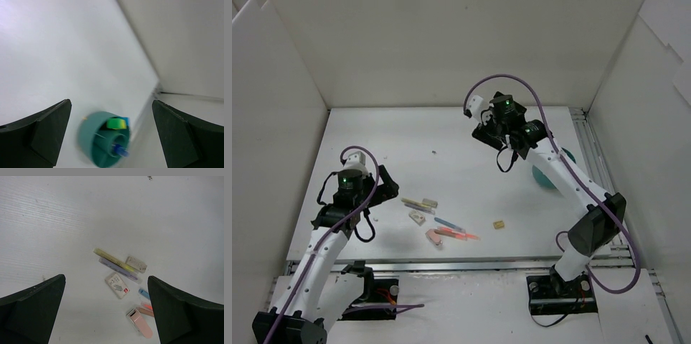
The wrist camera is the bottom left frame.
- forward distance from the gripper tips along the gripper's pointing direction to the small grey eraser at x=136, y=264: 0.120 meters
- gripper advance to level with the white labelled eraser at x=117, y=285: 0.070 meters
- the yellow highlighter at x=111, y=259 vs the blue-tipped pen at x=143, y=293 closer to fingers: the yellow highlighter
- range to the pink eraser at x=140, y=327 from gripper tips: 0.211 meters
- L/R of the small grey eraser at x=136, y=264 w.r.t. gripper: right
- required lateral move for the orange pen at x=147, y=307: right
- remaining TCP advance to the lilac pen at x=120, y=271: 0.100 meters
